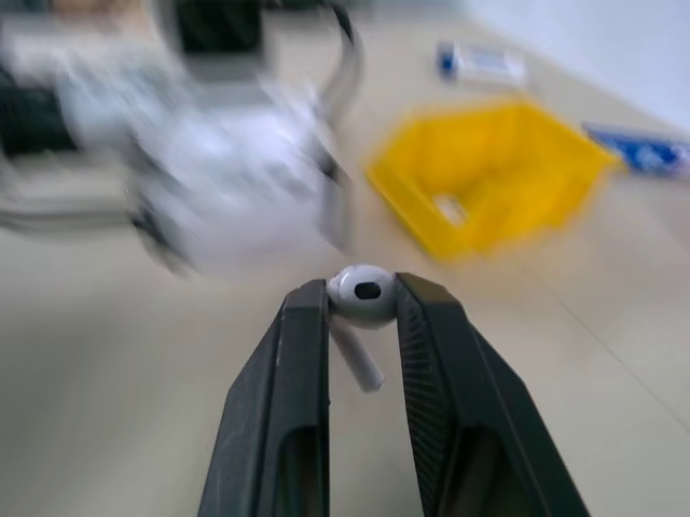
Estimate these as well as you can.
Question: Looking at this photo, what's the depth of point <309, 348>? No need to be exact.
Answer: roughly 68 mm

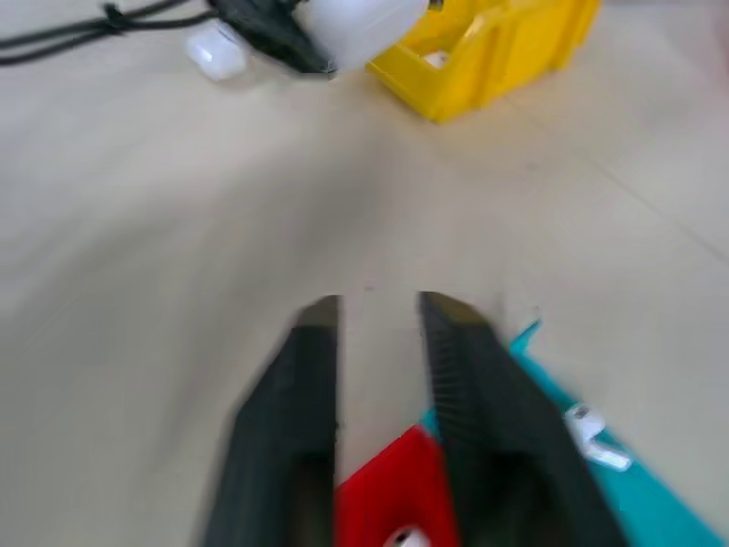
Question: Looking at this photo, what's the depth of point <393, 23>? No need to be exact.
Answer: roughly 168 mm

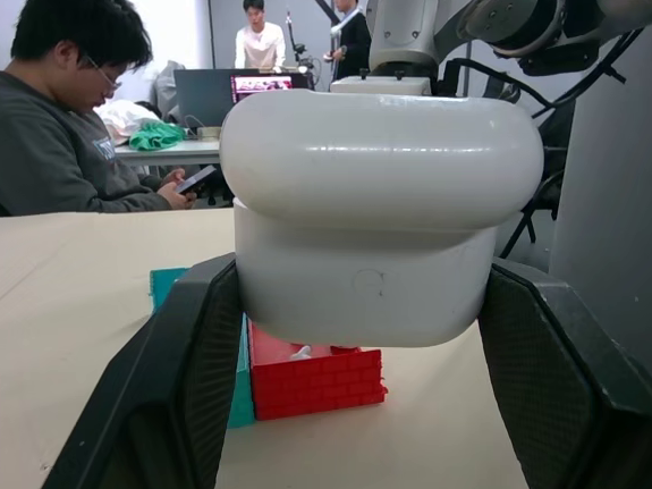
Question: Looking at this photo, what's the depth of point <289, 315>? No need to be exact.
Answer: roughly 87 mm

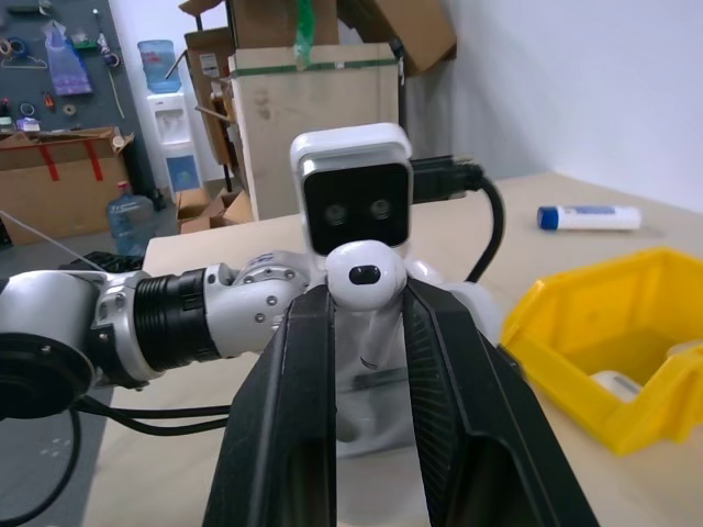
Question: Looking at this photo, what's the depth of point <422, 326>? No need to be exact.
Answer: roughly 78 mm

